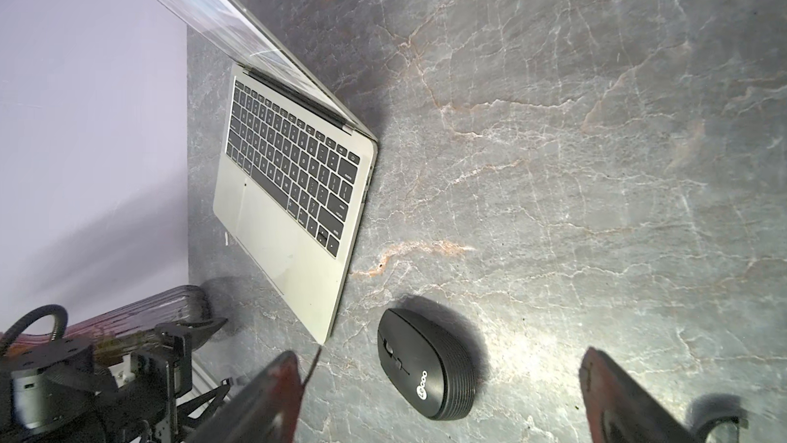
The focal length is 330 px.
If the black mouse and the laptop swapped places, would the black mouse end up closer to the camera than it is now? no
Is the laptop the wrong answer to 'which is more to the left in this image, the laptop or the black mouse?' no
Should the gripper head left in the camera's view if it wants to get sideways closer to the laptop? yes
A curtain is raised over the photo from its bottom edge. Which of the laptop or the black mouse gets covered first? the black mouse
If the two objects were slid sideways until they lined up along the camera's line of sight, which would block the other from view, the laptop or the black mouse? the black mouse
